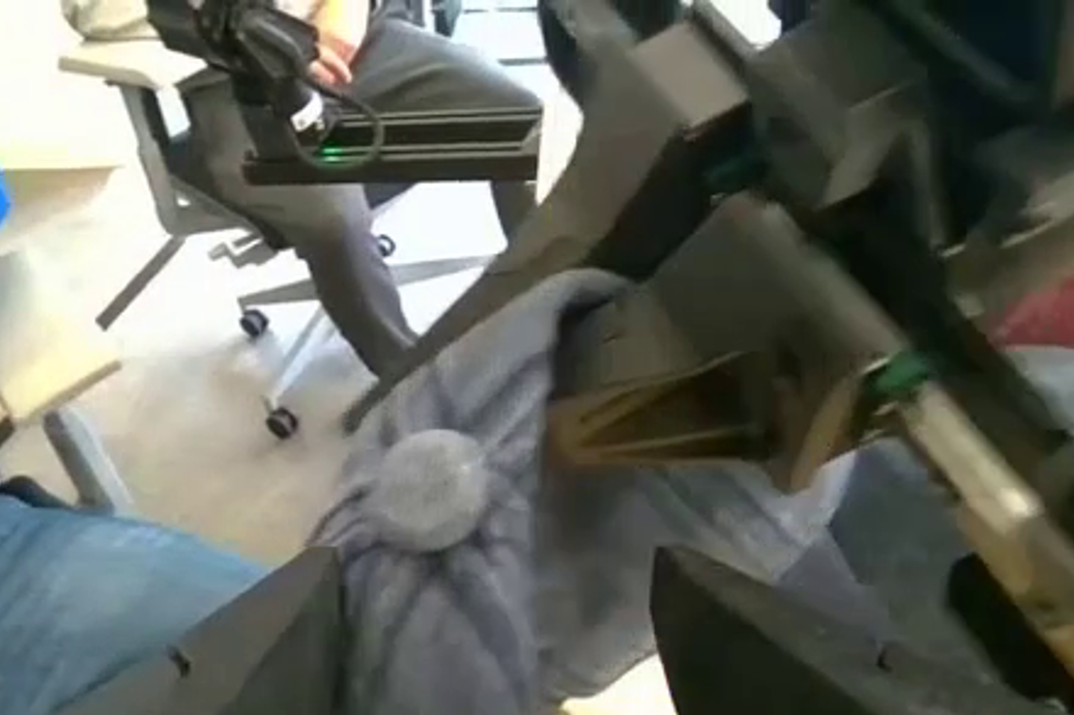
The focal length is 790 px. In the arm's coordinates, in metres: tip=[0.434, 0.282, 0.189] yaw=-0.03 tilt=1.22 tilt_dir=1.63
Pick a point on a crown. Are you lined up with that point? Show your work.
Crown: at (425, 608)
Spot straight below the gripper: (503, 574)
Offset right in the picture ~ -0.010 m
Offset up in the picture ~ -0.008 m
Picture right, in the arm's axes = (cos(yaw), sin(yaw)) = (cos(-0.03), sin(-0.03)) = (1.000, -0.030)
Picture up, in the arm's axes = (-sin(yaw), cos(yaw)) = (0.030, 1.000)
Move = offset right * picture right + offset up * picture up = -0.010 * (1.000, -0.030) + (-0.008) * (0.030, 1.000) = (-0.010, -0.008) m
New position = tip + move = (0.434, 0.282) + (-0.010, -0.008) = (0.424, 0.274) m
Distance to move = sqrt((-0.010)**2 + (-0.008)**2) = 0.013 m
Lined up (within 0.02 m)? 0.013 < 0.02, so yes
